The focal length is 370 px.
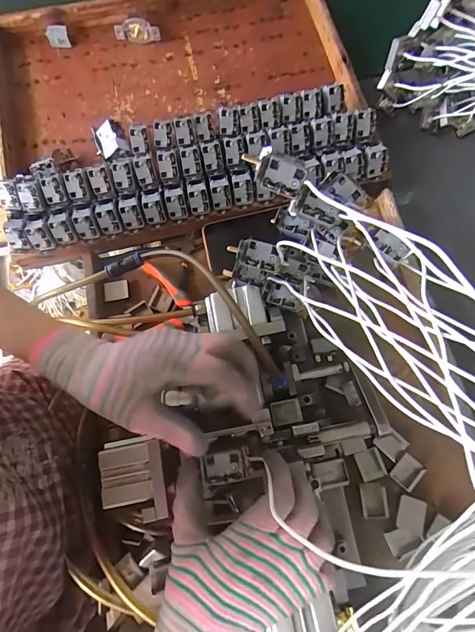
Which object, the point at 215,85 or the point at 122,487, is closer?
the point at 122,487

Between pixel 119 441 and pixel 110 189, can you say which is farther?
pixel 110 189

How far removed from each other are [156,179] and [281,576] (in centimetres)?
42.8

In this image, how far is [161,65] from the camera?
58.4 centimetres

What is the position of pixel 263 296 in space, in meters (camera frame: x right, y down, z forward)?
(0.027, -0.020, 0.385)

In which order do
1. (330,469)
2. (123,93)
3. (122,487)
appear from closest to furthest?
(122,487) < (330,469) < (123,93)

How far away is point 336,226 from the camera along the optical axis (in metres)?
0.335

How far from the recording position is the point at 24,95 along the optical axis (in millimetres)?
563

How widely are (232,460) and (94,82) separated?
0.600 m

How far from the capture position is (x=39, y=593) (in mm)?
300

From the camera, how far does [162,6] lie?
60.7 centimetres

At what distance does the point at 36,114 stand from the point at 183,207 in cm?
30.9

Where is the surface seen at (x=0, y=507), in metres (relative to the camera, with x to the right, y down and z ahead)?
(-0.159, 0.128, 0.248)

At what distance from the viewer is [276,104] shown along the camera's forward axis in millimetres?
474

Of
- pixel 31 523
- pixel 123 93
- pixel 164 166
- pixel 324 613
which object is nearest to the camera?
pixel 31 523

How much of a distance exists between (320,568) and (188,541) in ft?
0.312

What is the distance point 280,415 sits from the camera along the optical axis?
1.319ft

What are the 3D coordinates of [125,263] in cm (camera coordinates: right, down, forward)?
(-11.3, -5.3, 37.5)

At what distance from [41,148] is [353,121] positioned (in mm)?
446

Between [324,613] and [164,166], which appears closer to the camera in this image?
[324,613]

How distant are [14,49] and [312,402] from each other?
0.699 m

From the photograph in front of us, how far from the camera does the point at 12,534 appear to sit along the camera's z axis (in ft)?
0.834

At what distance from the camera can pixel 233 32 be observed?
607 mm
